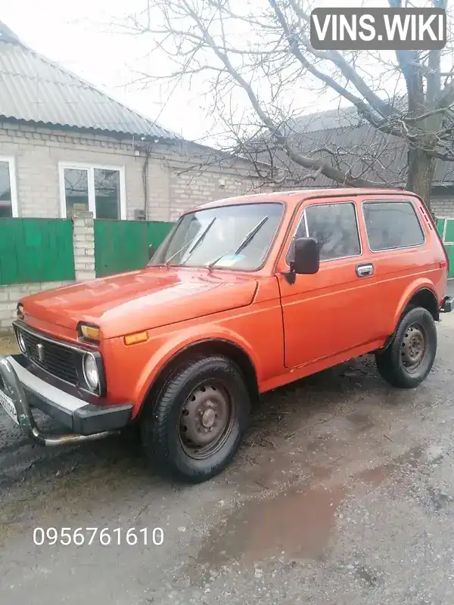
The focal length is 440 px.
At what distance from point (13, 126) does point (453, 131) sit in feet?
26.7

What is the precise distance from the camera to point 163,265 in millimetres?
3994

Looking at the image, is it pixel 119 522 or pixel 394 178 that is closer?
pixel 119 522

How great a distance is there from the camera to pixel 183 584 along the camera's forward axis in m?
2.17

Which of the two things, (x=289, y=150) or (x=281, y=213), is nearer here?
(x=281, y=213)

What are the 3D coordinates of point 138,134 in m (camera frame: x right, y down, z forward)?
(-1.90, -3.63, 9.57)

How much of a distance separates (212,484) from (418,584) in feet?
4.42

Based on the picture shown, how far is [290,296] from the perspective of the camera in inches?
132

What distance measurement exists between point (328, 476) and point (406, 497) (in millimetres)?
506

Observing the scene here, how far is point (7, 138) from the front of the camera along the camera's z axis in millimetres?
8430

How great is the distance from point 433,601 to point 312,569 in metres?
0.56

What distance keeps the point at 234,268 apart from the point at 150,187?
747 cm

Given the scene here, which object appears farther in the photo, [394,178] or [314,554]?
[394,178]

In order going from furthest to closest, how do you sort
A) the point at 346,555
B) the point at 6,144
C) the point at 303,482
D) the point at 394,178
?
1. the point at 394,178
2. the point at 6,144
3. the point at 303,482
4. the point at 346,555

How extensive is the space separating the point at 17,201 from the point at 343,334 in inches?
293

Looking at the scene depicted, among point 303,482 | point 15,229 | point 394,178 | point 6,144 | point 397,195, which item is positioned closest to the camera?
point 303,482

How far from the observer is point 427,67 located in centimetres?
779

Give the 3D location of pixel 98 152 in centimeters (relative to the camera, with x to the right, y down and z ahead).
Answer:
(-273, -319, 945)

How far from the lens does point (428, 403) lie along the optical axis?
4.34 m

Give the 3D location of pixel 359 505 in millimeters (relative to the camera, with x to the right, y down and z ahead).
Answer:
(814, 1252, 2736)

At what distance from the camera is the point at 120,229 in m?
7.11

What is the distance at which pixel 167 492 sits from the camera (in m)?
2.92

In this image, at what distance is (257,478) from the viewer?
10.0ft
